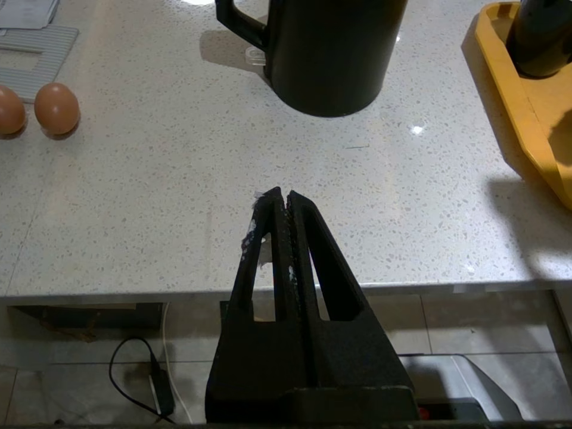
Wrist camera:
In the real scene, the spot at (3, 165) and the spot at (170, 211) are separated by 20.2 cm, point to point.
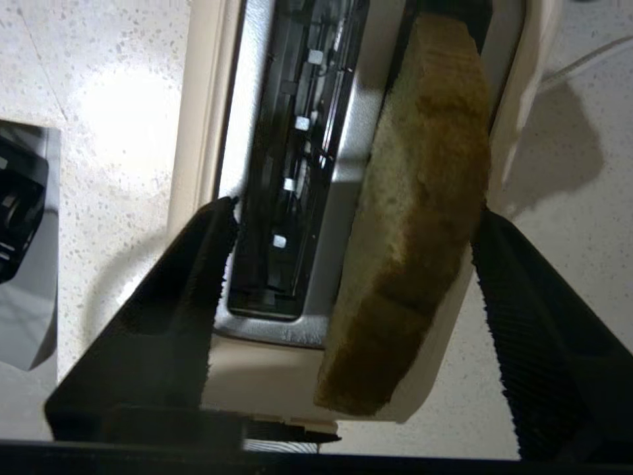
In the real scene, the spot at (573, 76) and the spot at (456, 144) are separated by 30.1 cm, point to point.
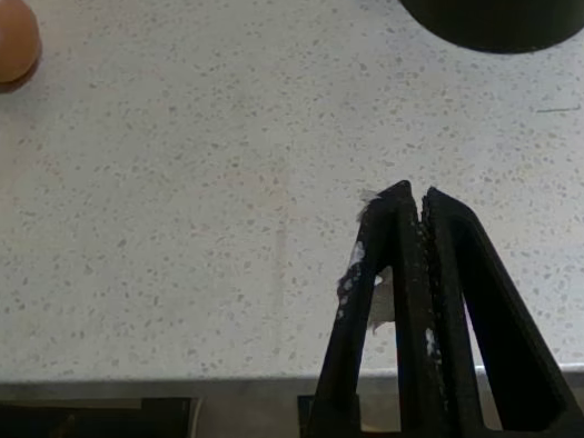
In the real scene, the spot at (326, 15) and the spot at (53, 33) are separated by 17.2 cm, point to point.
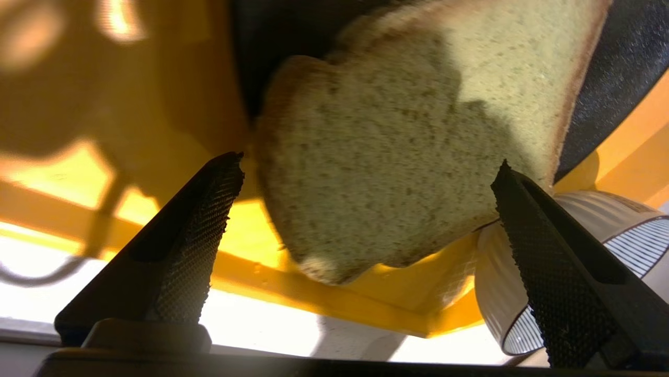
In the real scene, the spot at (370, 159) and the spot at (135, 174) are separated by 8.2 cm, point to point.
